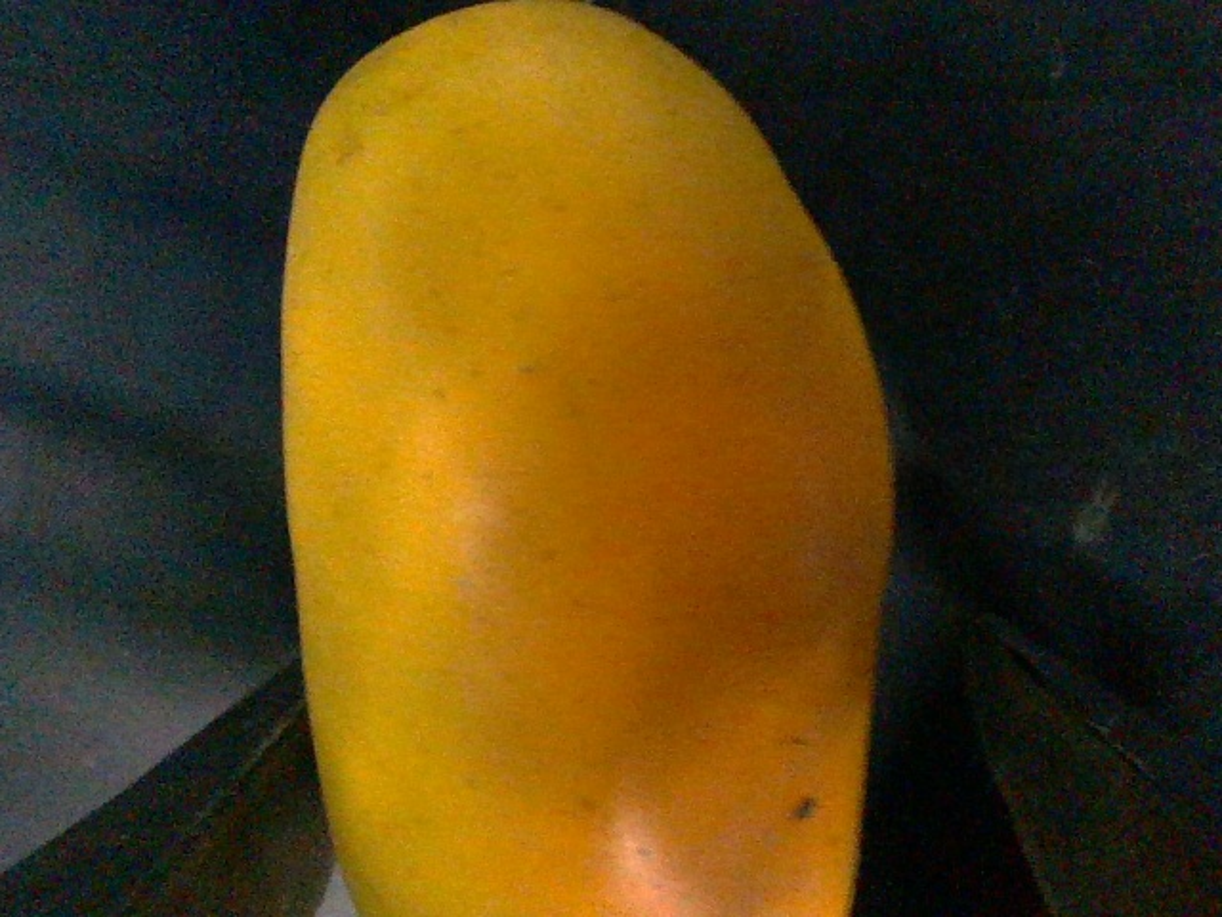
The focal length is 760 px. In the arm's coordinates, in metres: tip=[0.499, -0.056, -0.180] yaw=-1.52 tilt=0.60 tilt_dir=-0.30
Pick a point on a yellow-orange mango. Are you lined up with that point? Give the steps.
Yellow-orange mango: pixel (583, 497)
Spot straight below the gripper: (671, 638)
Error right in the image ≈ -0.020 m
Error up in the image ≈ 0.019 m
Image right, in the arm's axes = (cos(yaw), sin(yaw)) = (cos(-1.52), sin(-1.52)) = (0.051, -0.999)
Image up, in the arm's axes = (-sin(yaw), cos(yaw)) = (0.999, 0.051)
Move = error right × image right + error up × image up = -0.020 × (0.051, -0.999) + 0.019 × (0.999, 0.051) = (0.018, 0.021) m
New position = tip + move = (0.499, -0.056) + (0.018, 0.021) = (0.517, -0.035) m
Length of the move = √(0.018² + 0.021²) = 0.028 m
Lined up (within 0.02 m)? 0.028 ≥ 0.02, so no
